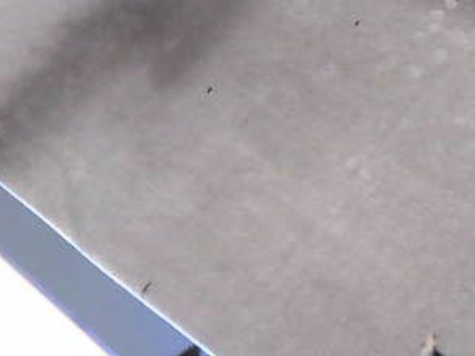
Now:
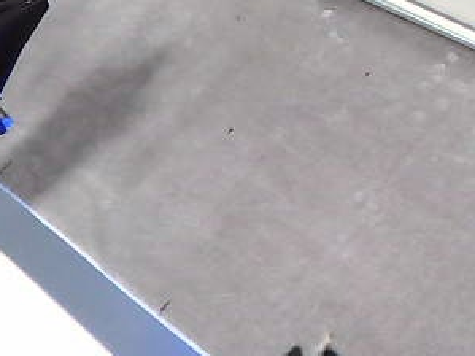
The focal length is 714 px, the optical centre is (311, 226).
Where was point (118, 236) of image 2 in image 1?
[93, 210]
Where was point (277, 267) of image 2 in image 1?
[264, 244]
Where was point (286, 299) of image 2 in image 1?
[275, 279]
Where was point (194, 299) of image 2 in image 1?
[177, 279]
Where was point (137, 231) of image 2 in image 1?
[113, 205]
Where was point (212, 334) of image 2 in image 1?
[197, 317]
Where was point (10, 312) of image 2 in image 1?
out of view
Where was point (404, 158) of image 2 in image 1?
[399, 119]
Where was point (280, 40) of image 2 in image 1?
out of view
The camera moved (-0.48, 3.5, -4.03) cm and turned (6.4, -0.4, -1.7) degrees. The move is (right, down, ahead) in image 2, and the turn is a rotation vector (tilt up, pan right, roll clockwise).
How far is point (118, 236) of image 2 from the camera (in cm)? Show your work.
Same point in image 1: (93, 210)
Lens distortion: small
With the camera's turn undone = (93, 210) rotated by (-6.4, 0.4, 1.7) degrees = (97, 283)
Disparity in y = 283 - 236 = 47 px
Pixels from centre = 283 - 226 = 57 px
Depth = (focal length * move down - pixels from centre * move ahead) / disparity = (714 * 3.5 - 57 * (-4.03)) / 47 = (2499 - (-229.71)) / 47 = 2728.71 / 47 = 58.1 cm
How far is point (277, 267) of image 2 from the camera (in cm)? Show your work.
Same point in image 1: (264, 244)
Lens distortion: small
With the camera's turn undone = (264, 244) rotated by (-6.4, 0.4, 1.7) degrees = (267, 323)
Disparity in y = 323 - 267 = 56 px
Pixels from centre = 323 - 226 = 97 px
Depth = (focal length * move down - pixels from centre * move ahead) / disparity = (714 * 3.5 - 97 * (-4.03)) / 56 = (2499 - (-390.91)) / 56 = 2889.91 / 56 = 51.6 cm
